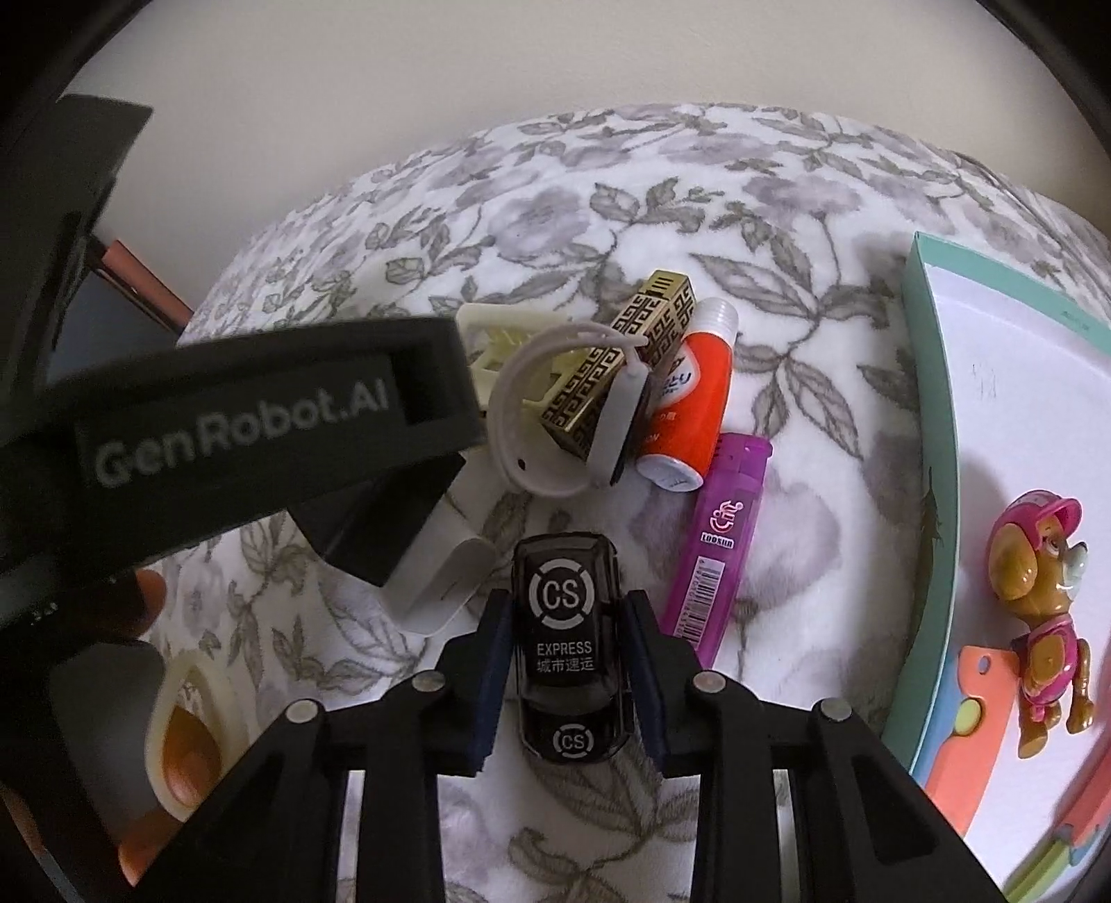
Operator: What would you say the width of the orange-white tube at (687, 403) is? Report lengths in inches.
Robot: About 0.8 inches, judging by the image.
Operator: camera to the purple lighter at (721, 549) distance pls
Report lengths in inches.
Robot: About 4.5 inches.
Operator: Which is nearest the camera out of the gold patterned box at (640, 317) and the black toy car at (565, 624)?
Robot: The black toy car is closest.
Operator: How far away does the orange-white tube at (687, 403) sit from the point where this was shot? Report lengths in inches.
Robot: Depth: 4.8 inches.
